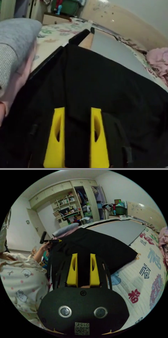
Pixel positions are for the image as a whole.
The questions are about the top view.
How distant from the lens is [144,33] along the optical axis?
79.89 inches

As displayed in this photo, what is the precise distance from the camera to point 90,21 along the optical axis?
2074mm

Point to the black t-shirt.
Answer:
(119, 92)

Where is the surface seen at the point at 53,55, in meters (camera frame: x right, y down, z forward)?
(-0.103, -0.105, 0.342)

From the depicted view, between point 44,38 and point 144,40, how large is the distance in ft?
8.03

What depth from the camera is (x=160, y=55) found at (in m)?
1.19

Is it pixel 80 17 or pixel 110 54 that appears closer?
pixel 110 54

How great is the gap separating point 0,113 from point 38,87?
0.11m

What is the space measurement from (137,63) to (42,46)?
728 mm

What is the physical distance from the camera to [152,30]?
6.424ft

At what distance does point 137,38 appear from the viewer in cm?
211.7

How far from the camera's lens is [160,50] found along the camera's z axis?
4.184 feet

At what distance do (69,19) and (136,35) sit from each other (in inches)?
59.83

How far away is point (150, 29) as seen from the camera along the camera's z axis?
1.96 metres

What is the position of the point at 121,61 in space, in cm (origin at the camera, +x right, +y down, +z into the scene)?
(21.5, -13.7, 56.8)

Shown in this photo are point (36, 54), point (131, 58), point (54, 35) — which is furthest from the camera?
point (131, 58)

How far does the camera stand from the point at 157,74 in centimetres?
94.5

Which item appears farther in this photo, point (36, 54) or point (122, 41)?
point (122, 41)
